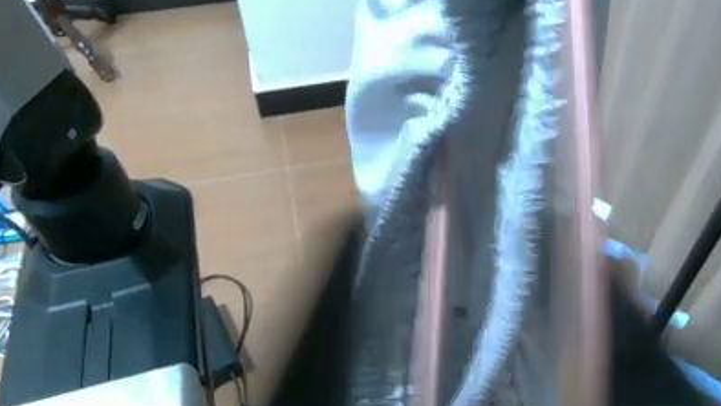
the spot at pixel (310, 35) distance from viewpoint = 184 centimeters
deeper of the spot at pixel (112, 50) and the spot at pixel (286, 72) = the spot at pixel (112, 50)
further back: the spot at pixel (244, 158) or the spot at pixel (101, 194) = the spot at pixel (244, 158)
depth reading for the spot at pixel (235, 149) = 185 centimeters
